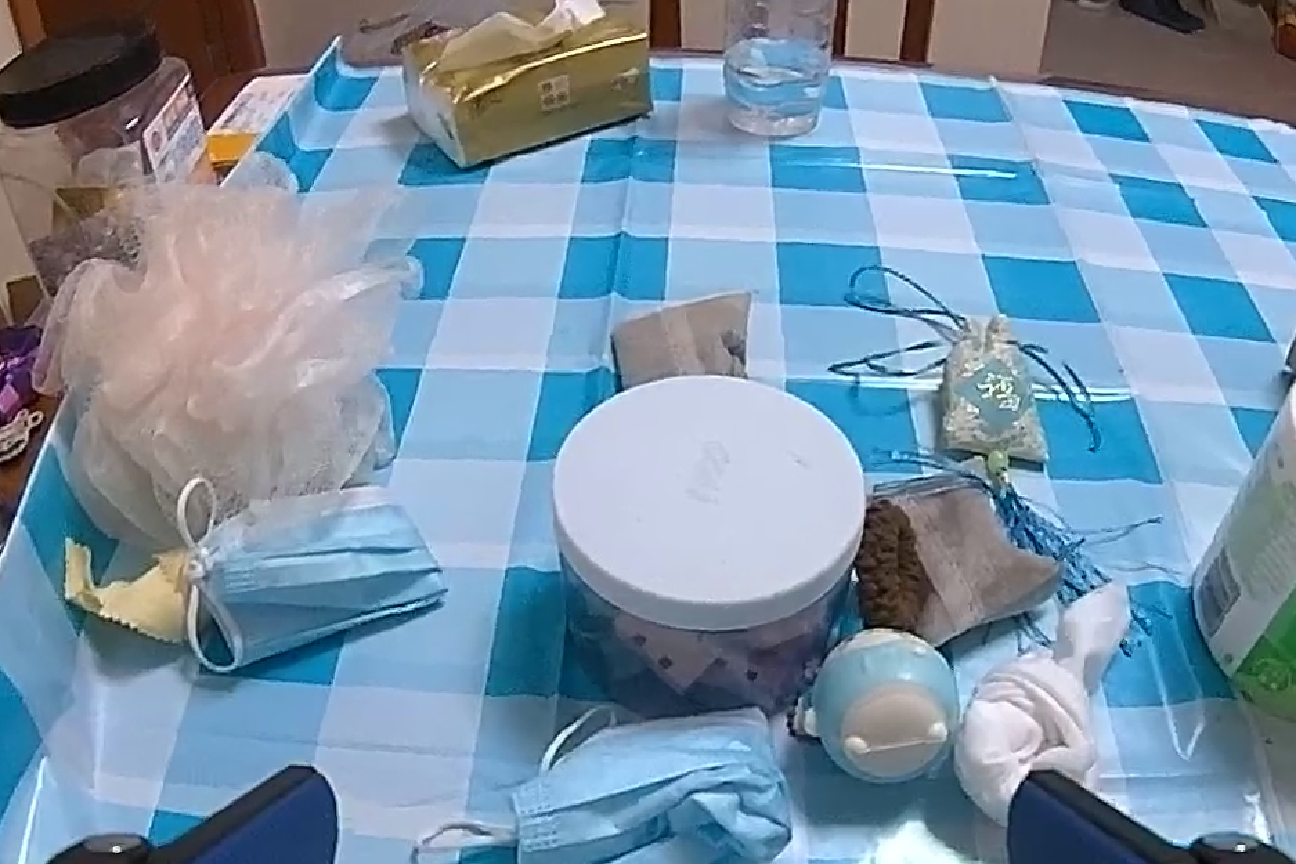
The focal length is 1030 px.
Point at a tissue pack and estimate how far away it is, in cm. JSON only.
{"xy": [529, 82], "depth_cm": 55.6}
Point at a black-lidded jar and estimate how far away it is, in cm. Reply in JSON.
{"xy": [97, 137], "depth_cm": 41.0}
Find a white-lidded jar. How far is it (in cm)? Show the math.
Position in the image: (708, 516)
Edges: (559, 548), (859, 538)
Span in the image = sqrt((859 - 559)^2 + (548 - 538)^2) = 300 px
Physical span: about 8.8 cm
Depth = focal length * physical span / span in the image = 1030 * 8.8 / 300 = 30.2 cm
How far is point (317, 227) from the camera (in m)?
0.375
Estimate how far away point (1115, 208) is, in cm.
56.0
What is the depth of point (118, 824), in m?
0.304
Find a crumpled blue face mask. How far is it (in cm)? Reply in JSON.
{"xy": [652, 816], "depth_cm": 28.6}
